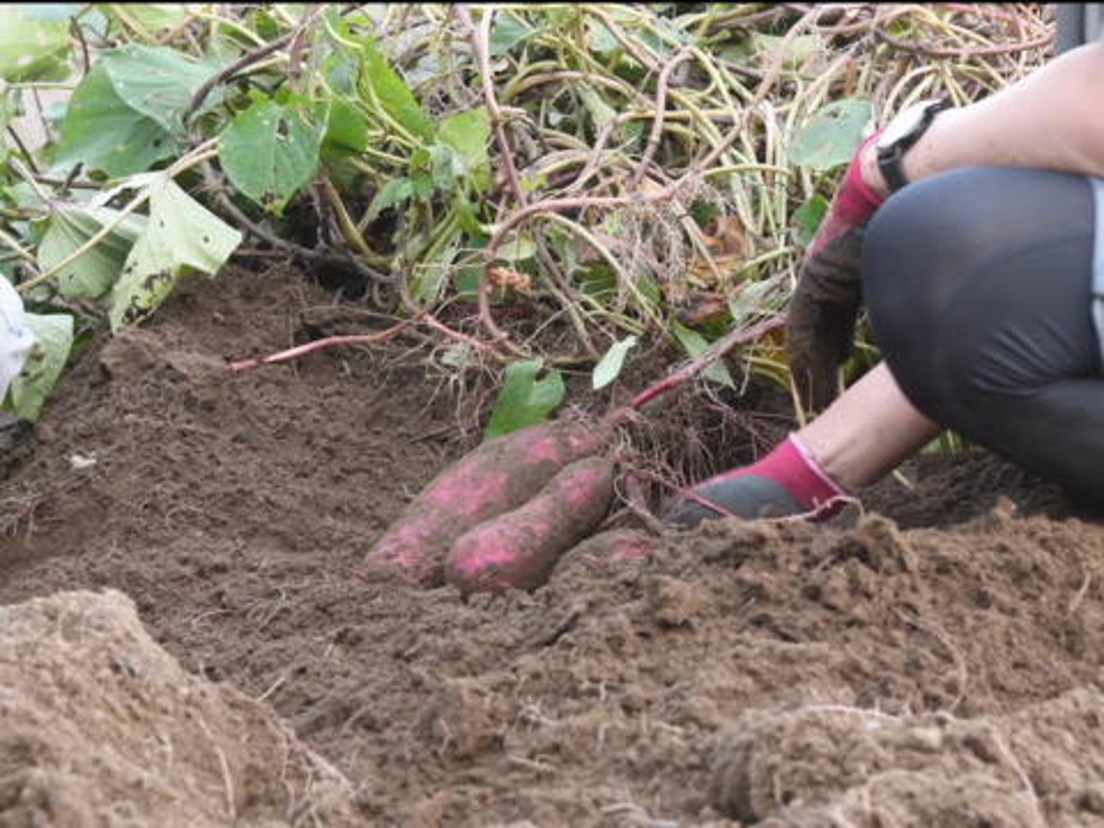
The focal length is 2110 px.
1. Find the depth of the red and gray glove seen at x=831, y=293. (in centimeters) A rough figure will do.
152 centimeters, roughly.
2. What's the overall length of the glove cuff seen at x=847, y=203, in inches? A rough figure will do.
4 inches end to end.
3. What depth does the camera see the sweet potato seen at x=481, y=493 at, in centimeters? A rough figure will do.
Roughly 162 centimeters.
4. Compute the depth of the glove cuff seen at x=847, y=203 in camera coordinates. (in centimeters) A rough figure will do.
Around 148 centimeters.
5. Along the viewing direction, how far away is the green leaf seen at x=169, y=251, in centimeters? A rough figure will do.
The depth is 177 centimeters.
